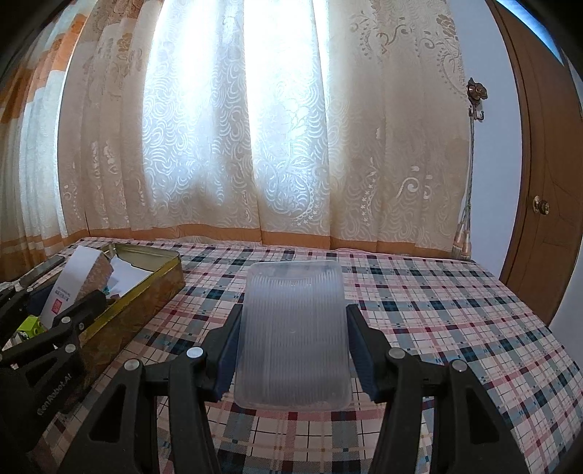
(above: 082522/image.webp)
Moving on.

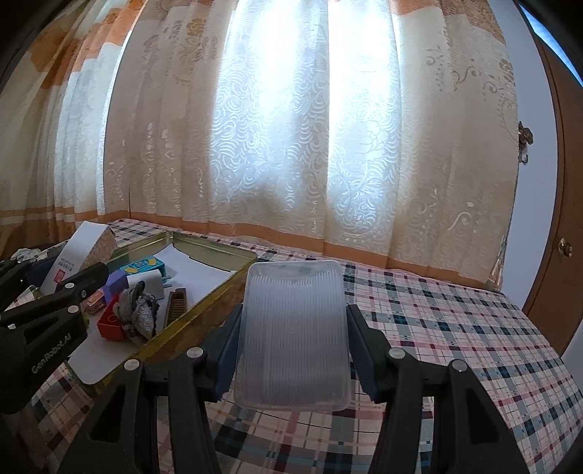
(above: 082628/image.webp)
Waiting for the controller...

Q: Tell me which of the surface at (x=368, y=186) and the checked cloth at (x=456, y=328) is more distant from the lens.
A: surface at (x=368, y=186)
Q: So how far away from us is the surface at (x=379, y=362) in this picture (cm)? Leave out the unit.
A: 7.0
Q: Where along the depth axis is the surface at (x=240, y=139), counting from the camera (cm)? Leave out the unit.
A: 44.3
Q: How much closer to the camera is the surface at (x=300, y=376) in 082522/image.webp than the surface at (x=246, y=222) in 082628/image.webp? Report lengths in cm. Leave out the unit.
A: 43.8
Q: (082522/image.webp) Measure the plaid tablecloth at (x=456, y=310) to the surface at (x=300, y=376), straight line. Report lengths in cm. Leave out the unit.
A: 30.7
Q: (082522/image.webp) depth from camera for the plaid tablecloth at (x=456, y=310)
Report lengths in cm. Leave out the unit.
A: 26.9
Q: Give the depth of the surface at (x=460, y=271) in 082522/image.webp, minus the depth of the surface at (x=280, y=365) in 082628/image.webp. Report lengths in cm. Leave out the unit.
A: 29.7
